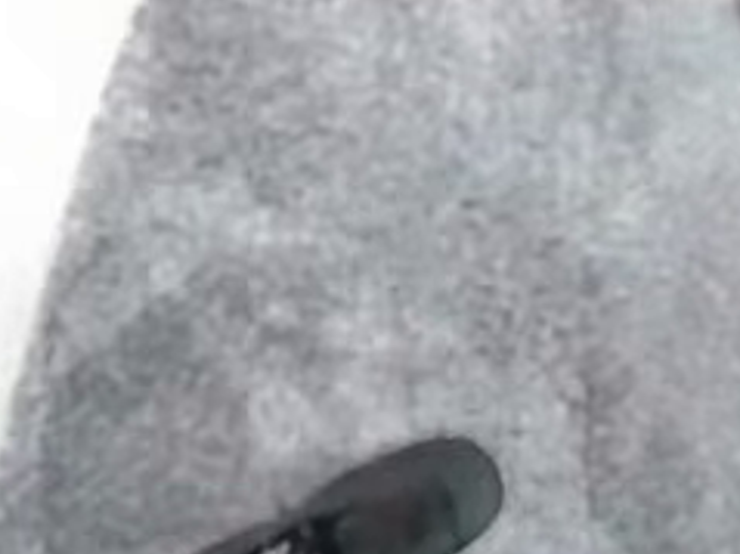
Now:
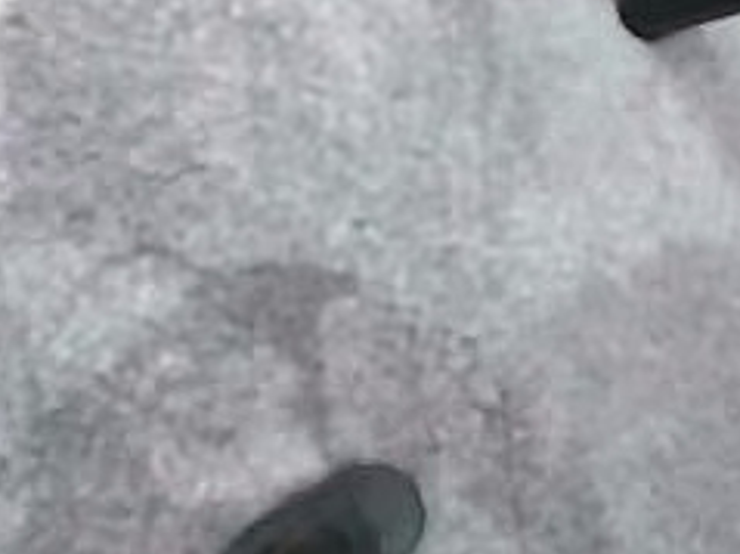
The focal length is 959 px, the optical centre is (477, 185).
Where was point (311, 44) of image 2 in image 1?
[442, 27]
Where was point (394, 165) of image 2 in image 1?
[508, 152]
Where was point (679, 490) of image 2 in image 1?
out of view
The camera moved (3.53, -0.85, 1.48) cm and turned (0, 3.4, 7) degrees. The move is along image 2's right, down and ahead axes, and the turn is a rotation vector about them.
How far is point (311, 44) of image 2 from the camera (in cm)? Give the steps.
In image 1: (442, 27)
Lens distortion: small
Without the rotation = (442, 27) rotated by (0, -3.4, -7) degrees = (366, 35)
Shift in x = 366 - 311 = 55 px
Pixels from centre = 366 - 477 = -111 px
Depth = (focal length · move right - pixels from centre · move ahead) / shift = (959 · 3.53 - (-111) · 1.48) / 55 = (3385.27 - (-164.28)) / 55 = 3549.55 / 55 = 64.5 cm
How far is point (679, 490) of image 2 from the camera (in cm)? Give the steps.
In image 1: out of view, so can't triangulate
Depth by eye ≈ 62.1 cm
